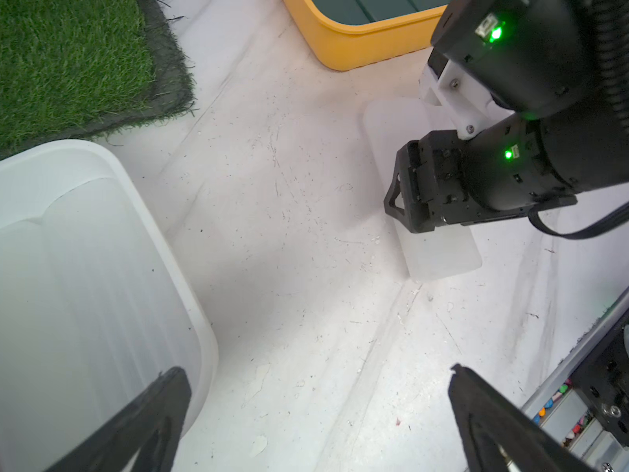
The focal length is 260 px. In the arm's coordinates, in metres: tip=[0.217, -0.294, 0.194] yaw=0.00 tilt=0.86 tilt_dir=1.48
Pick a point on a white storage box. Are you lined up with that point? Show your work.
White storage box: at (77, 310)
Where the gripper would land if it went straight down: (304, 361)
Error right in the image ≈ -0.200 m
Error up in the image ≈ 0.038 m
Image right, in the arm's axes = (cos(yaw), sin(yaw)) = (cos(0.00), sin(0.00)) = (1.000, 0.000)
Image up, in the arm's axes = (-sin(yaw), cos(yaw)) = (0.000, 1.000)
Move = error right × image right + error up × image up = -0.200 × (1.000, 0.000) + 0.038 × (0.000, 1.000) = (-0.200, 0.038) m
New position = tip + move = (0.217, -0.294) + (-0.200, 0.038) = (0.017, -0.256) m
Distance to move = √((-0.200)² + 0.038²) = 0.204 m
Lined up (within 0.02 m)? 0.204 ≥ 0.02, so no
